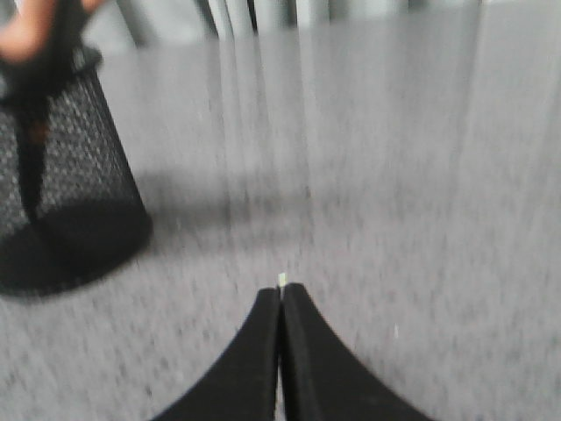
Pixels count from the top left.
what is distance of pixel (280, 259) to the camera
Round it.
Around 20 cm
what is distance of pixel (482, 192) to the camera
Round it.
Around 23 cm
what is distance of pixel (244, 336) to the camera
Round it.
Around 9 cm
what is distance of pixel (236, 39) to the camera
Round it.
Around 59 cm
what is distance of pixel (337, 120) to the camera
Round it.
Around 33 cm
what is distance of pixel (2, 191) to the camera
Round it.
Around 20 cm
